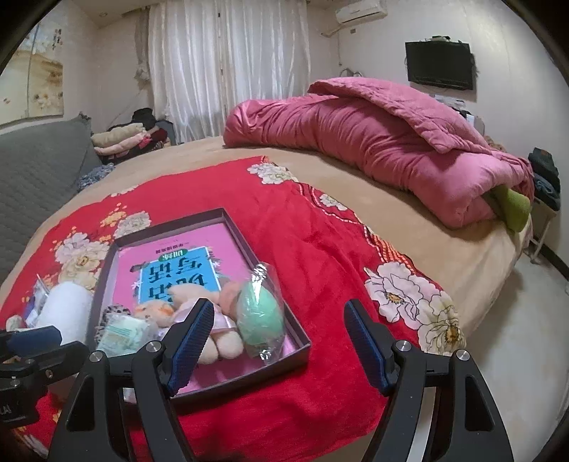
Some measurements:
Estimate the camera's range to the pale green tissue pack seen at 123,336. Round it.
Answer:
13cm
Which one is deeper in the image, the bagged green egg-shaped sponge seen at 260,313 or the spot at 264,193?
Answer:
the spot at 264,193
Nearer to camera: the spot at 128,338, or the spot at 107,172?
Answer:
the spot at 128,338
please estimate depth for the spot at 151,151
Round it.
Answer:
149cm
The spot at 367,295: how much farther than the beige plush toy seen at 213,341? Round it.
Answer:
6cm
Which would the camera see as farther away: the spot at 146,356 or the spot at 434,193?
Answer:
the spot at 434,193
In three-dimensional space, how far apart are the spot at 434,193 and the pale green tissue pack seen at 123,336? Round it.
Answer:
51cm
